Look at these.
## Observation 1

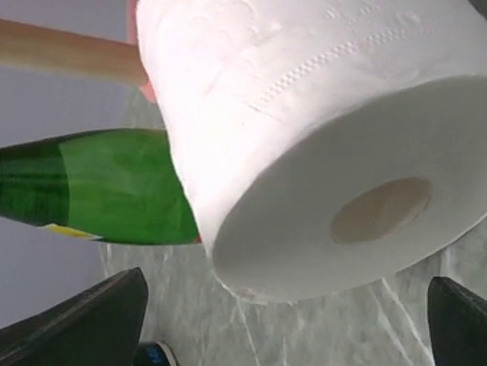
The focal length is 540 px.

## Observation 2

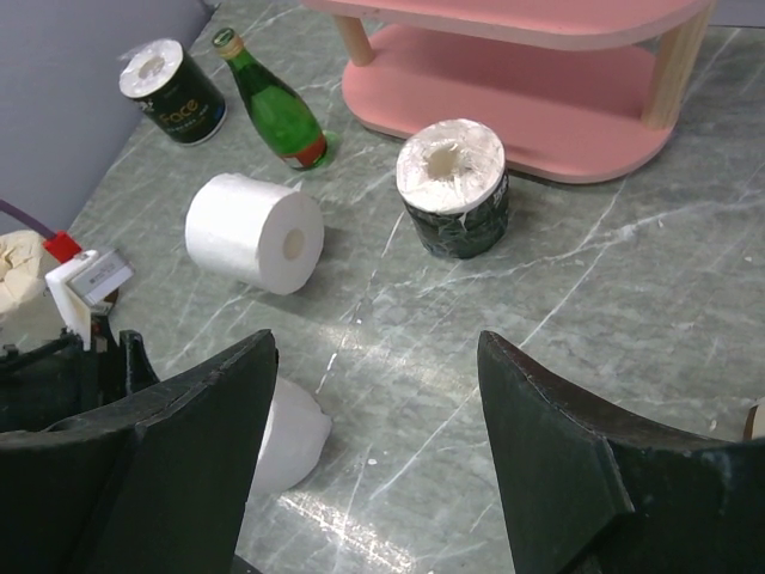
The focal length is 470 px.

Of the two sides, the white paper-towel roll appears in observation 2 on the left.
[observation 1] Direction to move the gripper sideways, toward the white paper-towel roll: right.
